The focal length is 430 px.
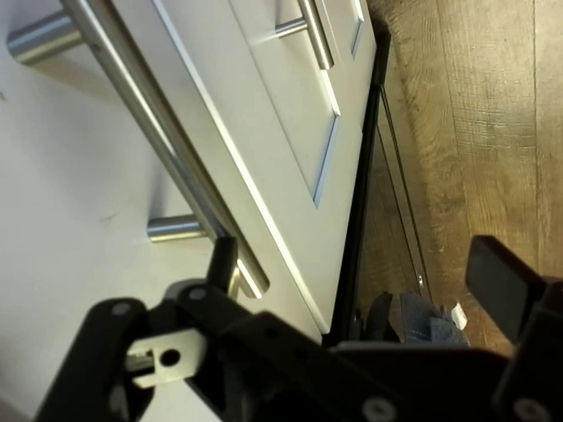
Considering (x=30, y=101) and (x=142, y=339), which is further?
(x=30, y=101)

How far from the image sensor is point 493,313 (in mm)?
144

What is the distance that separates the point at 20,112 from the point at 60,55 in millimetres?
27

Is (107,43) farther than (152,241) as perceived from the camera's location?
No

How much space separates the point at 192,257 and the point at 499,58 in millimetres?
856

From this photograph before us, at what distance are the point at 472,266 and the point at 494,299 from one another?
19 millimetres

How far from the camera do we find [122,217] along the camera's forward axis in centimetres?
15.4

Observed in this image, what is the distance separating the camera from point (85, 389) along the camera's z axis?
81 millimetres

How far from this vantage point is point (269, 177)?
0.276m

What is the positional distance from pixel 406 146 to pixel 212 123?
857mm

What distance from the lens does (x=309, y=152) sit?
361 millimetres

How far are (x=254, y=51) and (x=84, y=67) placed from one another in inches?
6.32

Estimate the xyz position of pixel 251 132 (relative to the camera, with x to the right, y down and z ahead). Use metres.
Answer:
(-0.019, -0.048, 0.263)

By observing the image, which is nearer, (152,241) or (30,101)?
(30,101)

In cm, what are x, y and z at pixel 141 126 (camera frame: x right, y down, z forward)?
(-4.3, -2.6, 13.1)

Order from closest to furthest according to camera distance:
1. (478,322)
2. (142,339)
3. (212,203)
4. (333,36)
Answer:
(142,339)
(212,203)
(333,36)
(478,322)

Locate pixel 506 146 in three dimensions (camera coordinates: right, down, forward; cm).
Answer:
(49.3, -14.1, 95.3)

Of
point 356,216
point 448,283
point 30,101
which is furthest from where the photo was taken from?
point 448,283

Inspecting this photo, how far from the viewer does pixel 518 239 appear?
111.3 centimetres

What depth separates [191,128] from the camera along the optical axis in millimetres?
206

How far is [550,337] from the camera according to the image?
0.302 ft

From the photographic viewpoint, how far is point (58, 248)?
0.129 metres

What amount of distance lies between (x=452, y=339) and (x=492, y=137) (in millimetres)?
597
